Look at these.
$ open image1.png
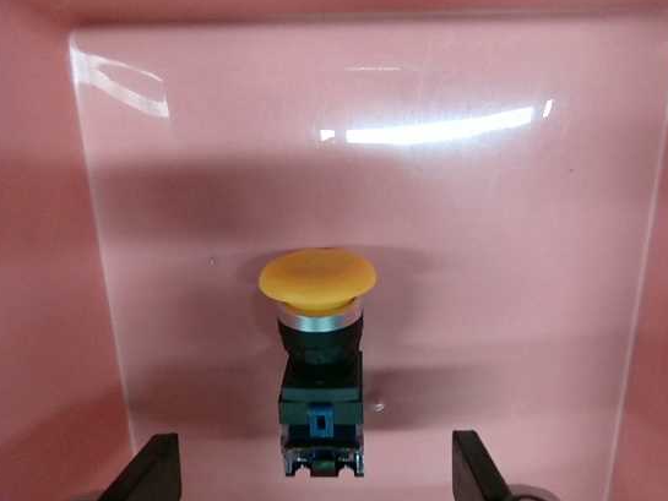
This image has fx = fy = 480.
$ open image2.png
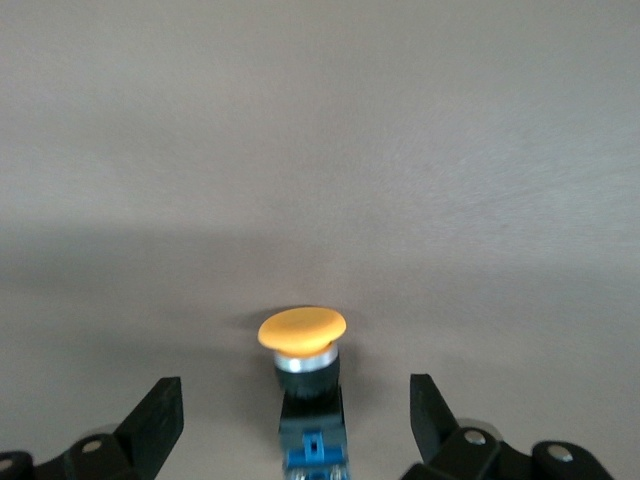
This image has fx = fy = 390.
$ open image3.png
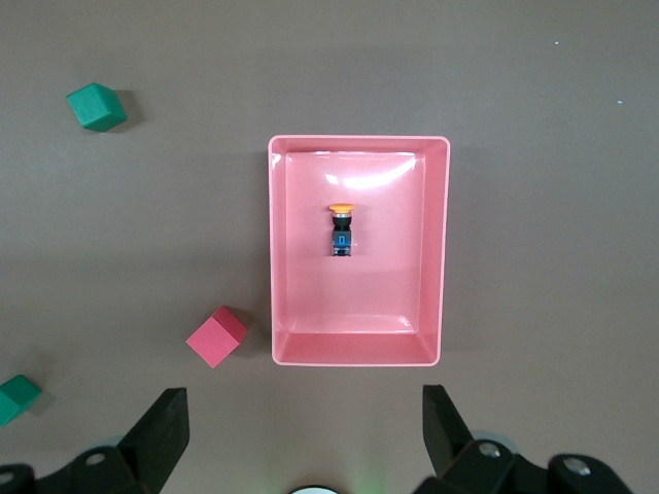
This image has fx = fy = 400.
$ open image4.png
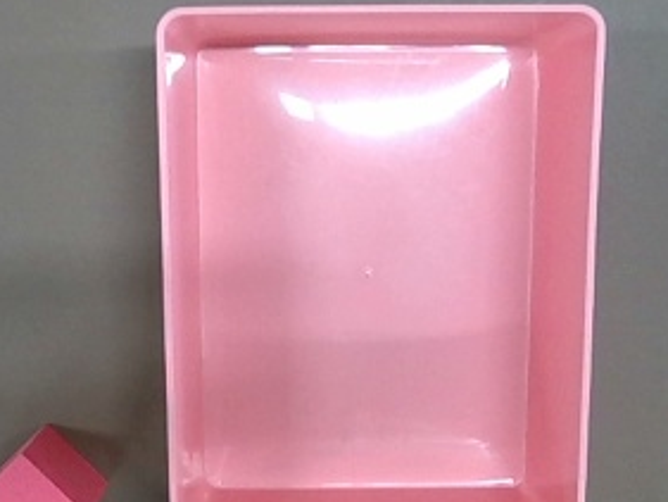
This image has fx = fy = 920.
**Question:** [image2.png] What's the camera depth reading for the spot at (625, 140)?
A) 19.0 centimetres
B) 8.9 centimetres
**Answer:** A)

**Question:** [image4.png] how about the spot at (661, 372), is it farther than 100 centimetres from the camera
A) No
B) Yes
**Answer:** A)

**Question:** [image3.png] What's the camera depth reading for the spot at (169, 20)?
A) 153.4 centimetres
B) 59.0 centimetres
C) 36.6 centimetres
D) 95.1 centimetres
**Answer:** B)

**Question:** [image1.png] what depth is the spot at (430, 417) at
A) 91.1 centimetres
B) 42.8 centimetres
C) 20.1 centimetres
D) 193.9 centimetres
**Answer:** C)

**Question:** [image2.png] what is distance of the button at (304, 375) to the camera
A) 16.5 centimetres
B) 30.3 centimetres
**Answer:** A)

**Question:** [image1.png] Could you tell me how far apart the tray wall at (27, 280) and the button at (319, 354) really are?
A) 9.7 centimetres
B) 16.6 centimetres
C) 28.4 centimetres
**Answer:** A)

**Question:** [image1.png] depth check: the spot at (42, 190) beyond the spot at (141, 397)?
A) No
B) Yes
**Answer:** A)

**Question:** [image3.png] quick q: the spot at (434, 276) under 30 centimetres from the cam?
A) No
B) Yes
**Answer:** A)

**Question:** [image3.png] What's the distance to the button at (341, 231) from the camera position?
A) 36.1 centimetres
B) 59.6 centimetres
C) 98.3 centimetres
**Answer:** B)

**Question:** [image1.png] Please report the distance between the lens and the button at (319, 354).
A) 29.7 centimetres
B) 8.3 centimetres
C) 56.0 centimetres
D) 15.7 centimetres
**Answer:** D)

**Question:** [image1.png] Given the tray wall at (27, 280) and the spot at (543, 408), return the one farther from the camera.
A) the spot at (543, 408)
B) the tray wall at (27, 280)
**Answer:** A)

